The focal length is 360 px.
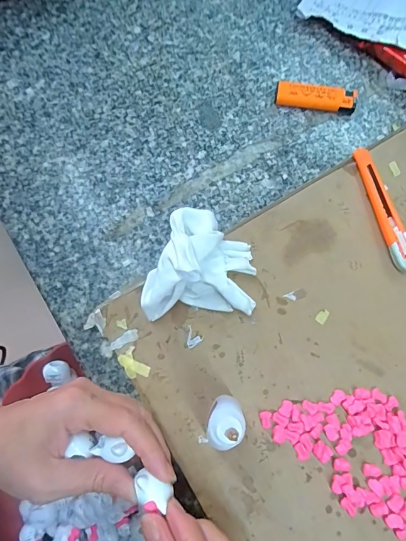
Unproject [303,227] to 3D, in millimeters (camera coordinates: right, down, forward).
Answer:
(89, -38, 323)

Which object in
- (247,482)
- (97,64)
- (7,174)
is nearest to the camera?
(247,482)

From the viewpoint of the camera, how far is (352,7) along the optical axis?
0.400 metres

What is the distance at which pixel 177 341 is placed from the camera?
0.293 meters

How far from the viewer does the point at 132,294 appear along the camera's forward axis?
301 millimetres

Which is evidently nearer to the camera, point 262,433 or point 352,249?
point 262,433

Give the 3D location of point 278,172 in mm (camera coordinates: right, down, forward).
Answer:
(73, -95, 353)

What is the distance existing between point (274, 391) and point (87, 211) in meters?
0.229

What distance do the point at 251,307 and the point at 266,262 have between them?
0.046m

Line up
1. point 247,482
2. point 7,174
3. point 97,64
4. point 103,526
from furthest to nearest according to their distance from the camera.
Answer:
point 97,64, point 7,174, point 103,526, point 247,482

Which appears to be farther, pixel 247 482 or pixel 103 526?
pixel 103 526

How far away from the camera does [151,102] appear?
1.243 ft

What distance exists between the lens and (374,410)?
0.274 meters

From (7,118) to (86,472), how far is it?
343mm

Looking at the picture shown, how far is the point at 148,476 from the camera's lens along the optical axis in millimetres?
217

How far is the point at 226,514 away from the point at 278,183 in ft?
0.919

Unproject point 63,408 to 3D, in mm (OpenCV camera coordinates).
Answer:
(-83, 82, 214)

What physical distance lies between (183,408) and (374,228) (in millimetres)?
226

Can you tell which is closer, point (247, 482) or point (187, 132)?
point (247, 482)

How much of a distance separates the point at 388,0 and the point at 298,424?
1.483 ft

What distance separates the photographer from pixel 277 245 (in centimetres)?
31.7

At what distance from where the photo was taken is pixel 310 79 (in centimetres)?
39.0

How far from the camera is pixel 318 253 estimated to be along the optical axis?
0.317m
